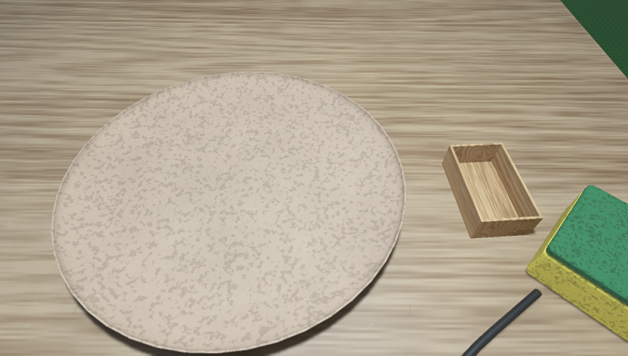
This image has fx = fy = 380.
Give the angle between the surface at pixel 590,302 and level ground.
90 degrees

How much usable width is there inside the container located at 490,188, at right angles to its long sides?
41 millimeters

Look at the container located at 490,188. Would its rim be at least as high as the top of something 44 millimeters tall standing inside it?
no

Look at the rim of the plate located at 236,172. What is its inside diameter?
261 millimeters

